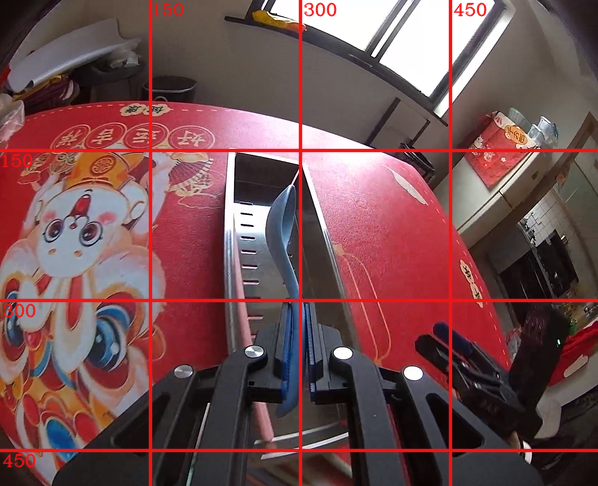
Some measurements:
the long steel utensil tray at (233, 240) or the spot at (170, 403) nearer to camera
The spot at (170, 403)
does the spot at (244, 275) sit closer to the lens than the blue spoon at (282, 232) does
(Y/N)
N
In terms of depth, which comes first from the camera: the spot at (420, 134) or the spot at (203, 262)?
The spot at (203, 262)
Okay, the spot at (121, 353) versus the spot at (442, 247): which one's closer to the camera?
The spot at (121, 353)
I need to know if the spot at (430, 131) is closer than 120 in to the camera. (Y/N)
Y
